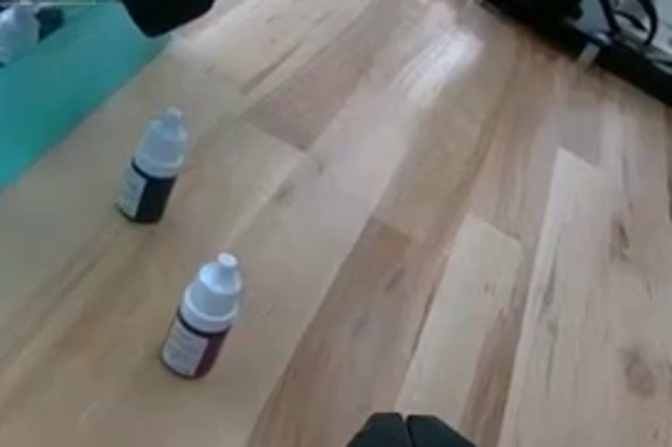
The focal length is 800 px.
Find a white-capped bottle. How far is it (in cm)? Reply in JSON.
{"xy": [164, 149], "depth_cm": 30.4}
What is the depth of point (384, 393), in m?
0.315
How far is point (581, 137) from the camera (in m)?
0.581
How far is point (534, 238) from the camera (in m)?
0.450
